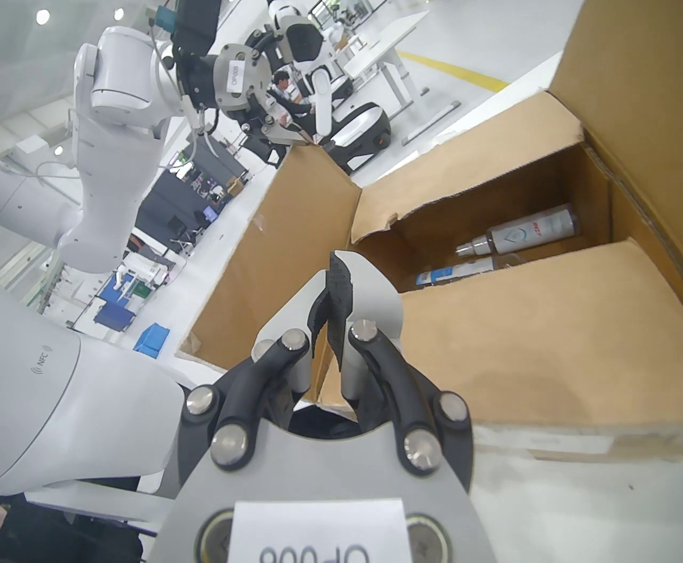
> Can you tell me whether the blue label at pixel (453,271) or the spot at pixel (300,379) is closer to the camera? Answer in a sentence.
Between the blue label at pixel (453,271) and the spot at pixel (300,379), the one that comes first in depth is the spot at pixel (300,379).
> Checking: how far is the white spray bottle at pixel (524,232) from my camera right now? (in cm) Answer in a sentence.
From where the picture was taken, the white spray bottle at pixel (524,232) is about 29.5 cm away.
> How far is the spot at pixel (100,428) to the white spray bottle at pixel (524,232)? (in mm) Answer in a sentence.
The actual distance between the spot at pixel (100,428) and the white spray bottle at pixel (524,232) is close to 587 mm.
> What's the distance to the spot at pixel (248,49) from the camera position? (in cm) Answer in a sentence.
The distance between the lens and the spot at pixel (248,49) is 26.6 cm.
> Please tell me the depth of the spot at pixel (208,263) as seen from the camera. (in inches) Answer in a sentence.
The distance from the camera to the spot at pixel (208,263) is 141.2 in.
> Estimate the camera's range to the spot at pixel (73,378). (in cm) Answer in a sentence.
From the viewpoint of this photo, the spot at pixel (73,378) is 30.6 cm away.
